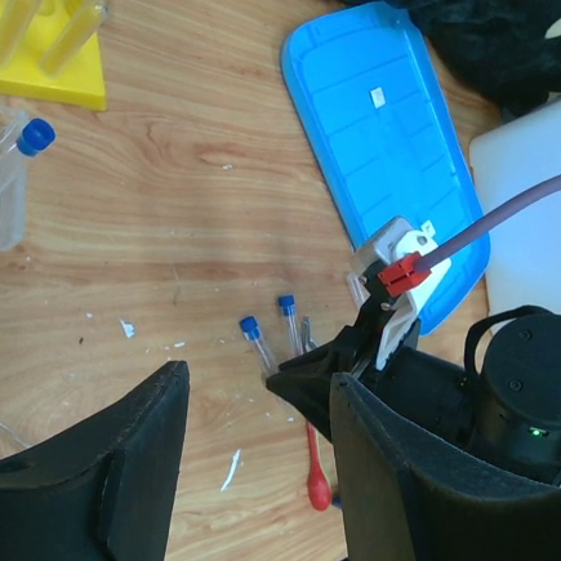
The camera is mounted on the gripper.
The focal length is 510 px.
Coming at the small tube located at (x=54, y=54) from the same side as the blue-capped test tube located at (x=253, y=334): is that the left or right in the camera image?
right
Would the small tube located at (x=54, y=54) be right of centre in a horizontally flipped copy of this image?
yes
